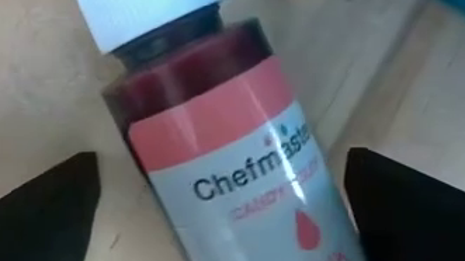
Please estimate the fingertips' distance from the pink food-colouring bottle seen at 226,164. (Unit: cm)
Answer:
3.3
